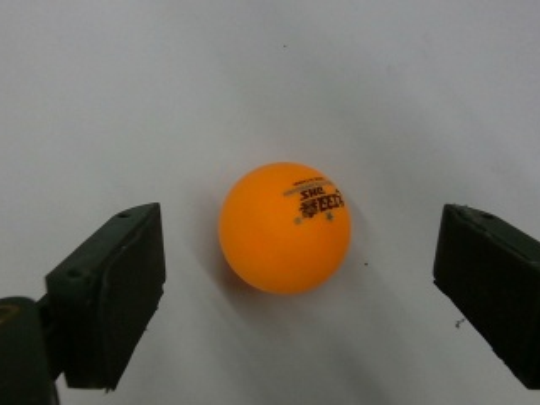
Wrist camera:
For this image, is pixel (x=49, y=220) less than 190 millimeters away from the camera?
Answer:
Yep
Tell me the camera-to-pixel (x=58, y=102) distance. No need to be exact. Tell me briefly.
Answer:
Estimated at 130 millimeters.
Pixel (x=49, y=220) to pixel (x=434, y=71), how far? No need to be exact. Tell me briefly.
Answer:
That's roughly 153 millimeters.
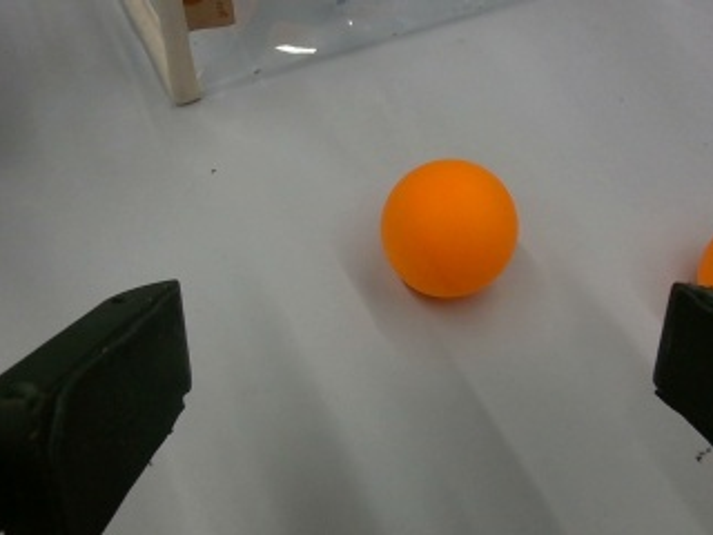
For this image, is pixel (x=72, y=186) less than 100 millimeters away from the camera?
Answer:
Nope
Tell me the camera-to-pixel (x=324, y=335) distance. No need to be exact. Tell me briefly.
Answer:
Estimated at 145 millimeters.
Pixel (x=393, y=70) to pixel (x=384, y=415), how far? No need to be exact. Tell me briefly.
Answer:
That's roughly 144 millimeters.
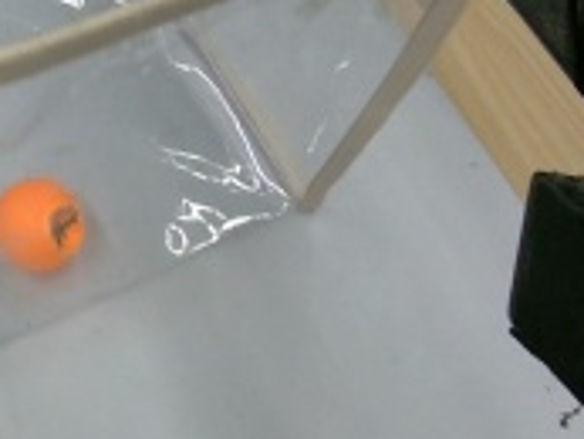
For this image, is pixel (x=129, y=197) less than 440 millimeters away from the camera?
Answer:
Yep
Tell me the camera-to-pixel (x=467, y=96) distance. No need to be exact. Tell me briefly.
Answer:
Estimated at 452 millimeters.
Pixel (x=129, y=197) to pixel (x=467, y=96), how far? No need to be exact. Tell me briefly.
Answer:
That's roughly 216 millimeters.
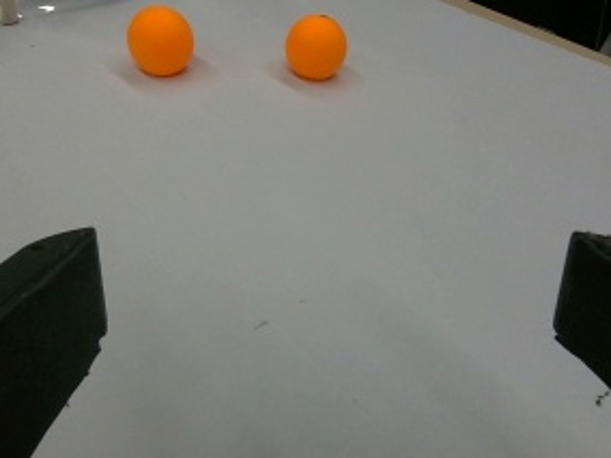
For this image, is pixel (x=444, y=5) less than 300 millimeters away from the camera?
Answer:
Nope
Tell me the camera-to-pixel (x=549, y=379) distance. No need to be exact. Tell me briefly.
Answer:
Estimated at 175 millimeters.
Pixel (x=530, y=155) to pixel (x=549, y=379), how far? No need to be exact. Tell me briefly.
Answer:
That's roughly 149 millimeters.
